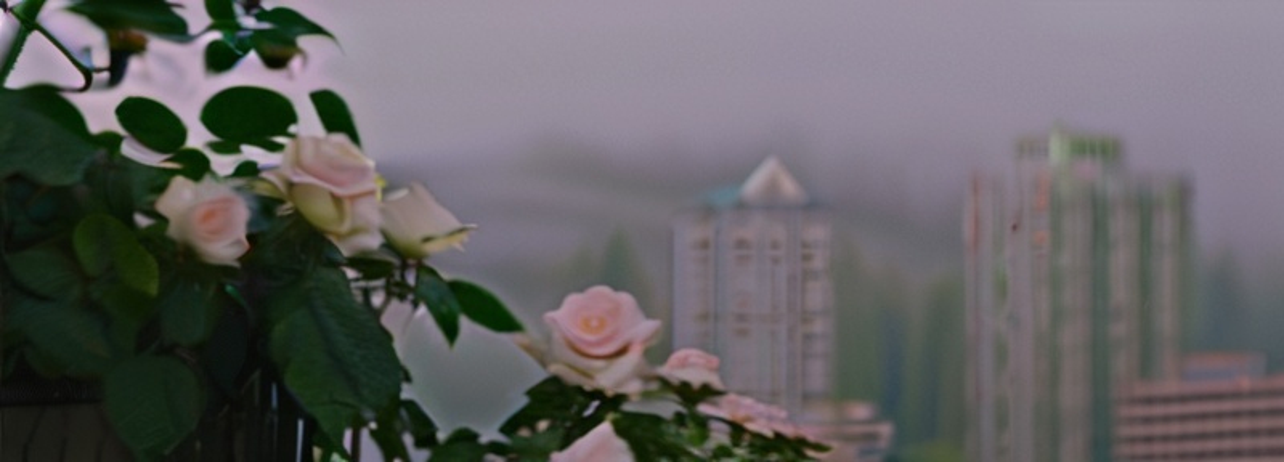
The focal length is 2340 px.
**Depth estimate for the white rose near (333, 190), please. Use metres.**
It's roughly 1.126 metres from the lens.

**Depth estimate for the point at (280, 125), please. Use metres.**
It's roughly 1.206 metres from the lens.

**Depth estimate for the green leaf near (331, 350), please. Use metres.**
It's roughly 1.114 metres from the lens.

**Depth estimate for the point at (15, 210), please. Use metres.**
It's roughly 1.076 metres from the lens.

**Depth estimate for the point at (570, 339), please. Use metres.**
It's roughly 1.246 metres from the lens.

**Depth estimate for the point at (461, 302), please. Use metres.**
It's roughly 1.259 metres from the lens.

